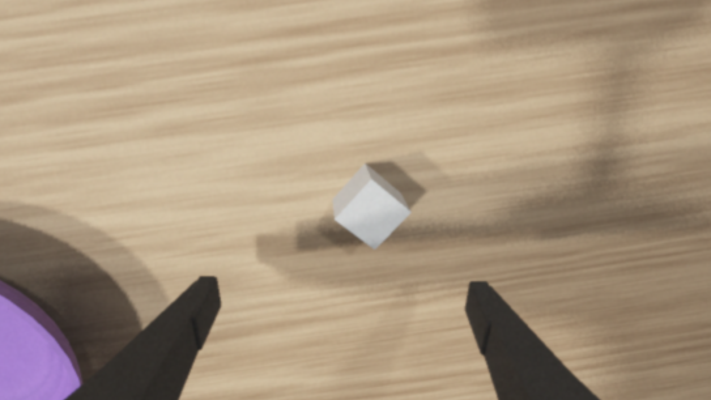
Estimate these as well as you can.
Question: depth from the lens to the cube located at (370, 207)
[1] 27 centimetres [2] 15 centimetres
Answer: 2

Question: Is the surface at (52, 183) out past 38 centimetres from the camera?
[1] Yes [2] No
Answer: 2

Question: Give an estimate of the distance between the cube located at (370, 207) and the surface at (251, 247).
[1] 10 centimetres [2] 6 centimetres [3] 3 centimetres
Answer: 2

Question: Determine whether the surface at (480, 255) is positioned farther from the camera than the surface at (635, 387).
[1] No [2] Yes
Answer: 1

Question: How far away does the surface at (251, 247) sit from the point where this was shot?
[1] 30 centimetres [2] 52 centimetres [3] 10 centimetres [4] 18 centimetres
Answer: 4

